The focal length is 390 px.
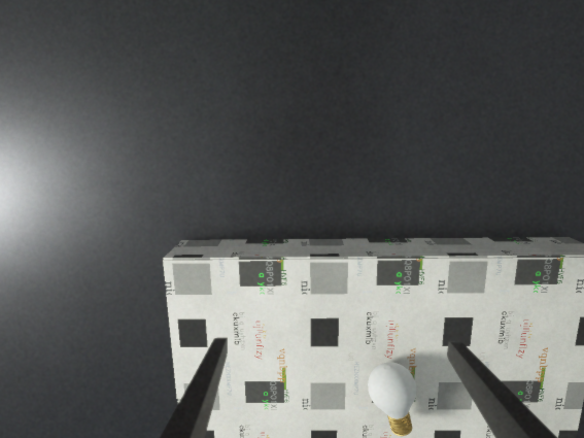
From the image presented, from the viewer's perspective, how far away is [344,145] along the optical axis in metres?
0.220

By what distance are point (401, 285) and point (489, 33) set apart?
142 mm

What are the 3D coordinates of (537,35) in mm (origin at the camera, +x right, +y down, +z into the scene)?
(131, -98, 204)

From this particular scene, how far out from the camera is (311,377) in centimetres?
21.9

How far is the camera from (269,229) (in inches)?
9.18

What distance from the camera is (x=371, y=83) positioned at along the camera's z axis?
212 millimetres

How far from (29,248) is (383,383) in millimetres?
223

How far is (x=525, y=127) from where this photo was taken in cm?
21.5

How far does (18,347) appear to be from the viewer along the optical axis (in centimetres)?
25.7

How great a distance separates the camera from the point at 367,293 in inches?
8.11

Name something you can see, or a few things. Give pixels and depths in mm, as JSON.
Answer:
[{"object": "bulb", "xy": [393, 395], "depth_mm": 193}, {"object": "book", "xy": [368, 318], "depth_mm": 210}]

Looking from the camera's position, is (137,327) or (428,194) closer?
(428,194)

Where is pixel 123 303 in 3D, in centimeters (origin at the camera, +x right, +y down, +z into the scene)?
(-10.8, 5.4, 24.7)

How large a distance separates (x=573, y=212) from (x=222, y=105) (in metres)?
0.214

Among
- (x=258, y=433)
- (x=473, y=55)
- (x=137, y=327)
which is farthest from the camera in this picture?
(x=137, y=327)

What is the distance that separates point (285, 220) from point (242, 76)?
84mm

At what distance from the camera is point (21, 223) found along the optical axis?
0.775ft
